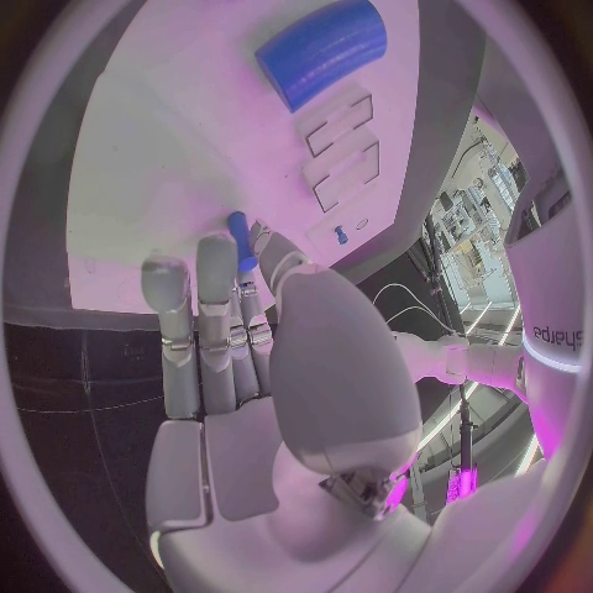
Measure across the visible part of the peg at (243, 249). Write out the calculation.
Actual span ≈ 4.3 cm
Opposite edges: (234, 213), (249, 270)
Span in the image = √((249 - 234)² + (270 - 213)²) = 59 px
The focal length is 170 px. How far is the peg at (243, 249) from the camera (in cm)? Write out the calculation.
Depth = focal length × actual span / span in the image = 170 × 4.3 / 59 = 12.4 cm
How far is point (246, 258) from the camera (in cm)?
12.2
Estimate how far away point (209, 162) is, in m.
0.09
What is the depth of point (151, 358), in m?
0.58
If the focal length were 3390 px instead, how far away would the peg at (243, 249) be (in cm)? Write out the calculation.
Depth = focal length × actual span / span in the image = 3390 × 4.3 / 59 = 247.1 cm
